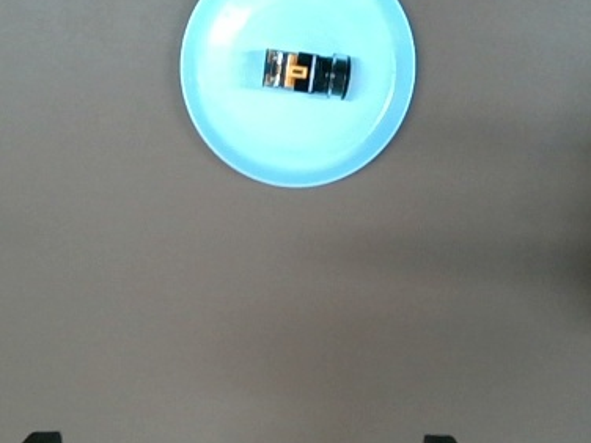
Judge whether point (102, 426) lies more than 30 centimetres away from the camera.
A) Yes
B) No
A
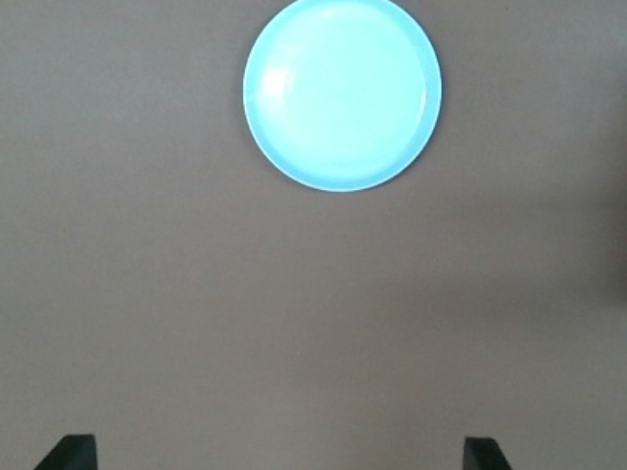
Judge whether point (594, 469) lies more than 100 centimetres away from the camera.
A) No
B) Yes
A
